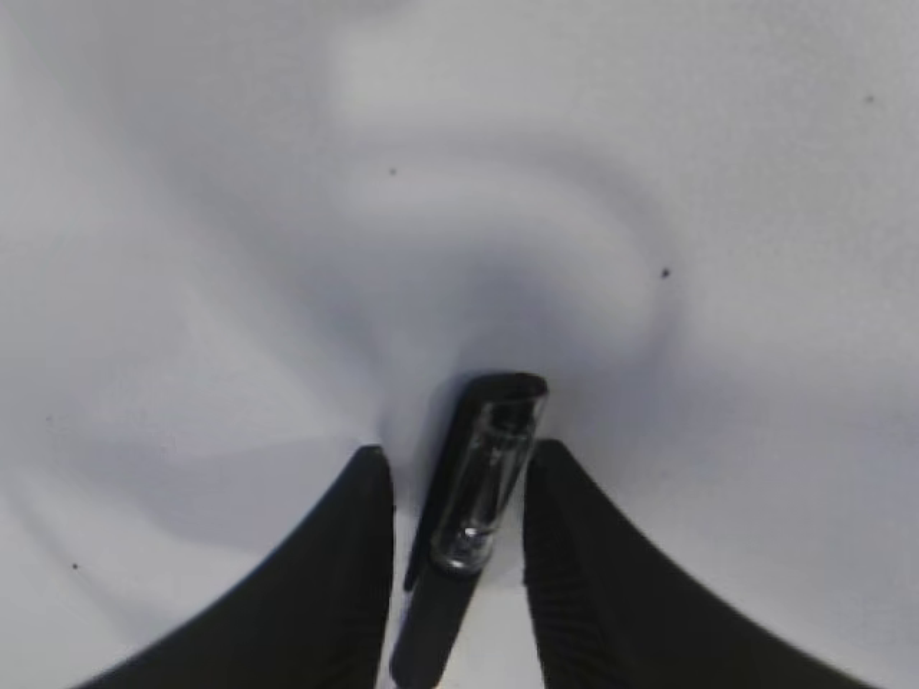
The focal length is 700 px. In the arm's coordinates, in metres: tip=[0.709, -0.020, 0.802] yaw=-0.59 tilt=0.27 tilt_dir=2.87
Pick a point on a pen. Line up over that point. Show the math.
Pen: at (487, 475)
Going straight down, the gripper lands at: (456, 465)
Offset right in the image: about 0.006 m
Offset up in the image: about 0.003 m
Image right, in the arm's axes = (cos(yaw), sin(yaw)) = (cos(-0.59), sin(-0.59)) = (0.831, -0.556)
Image up, in the arm's axes = (-sin(yaw), cos(yaw)) = (0.556, 0.831)
Move = offset right * image right + offset up * image up = 0.006 * (0.831, -0.556) + 0.003 * (0.556, 0.831) = (0.007, -0.001) m
Goal = tip + move = (0.709, -0.020) + (0.007, -0.001) = (0.716, -0.021) m
Length of the move = sqrt(0.007^2 + (-0.001)^2) = 0.007 m
Lined up already (within 0.02 m)? 0.007 < 0.02, so yes
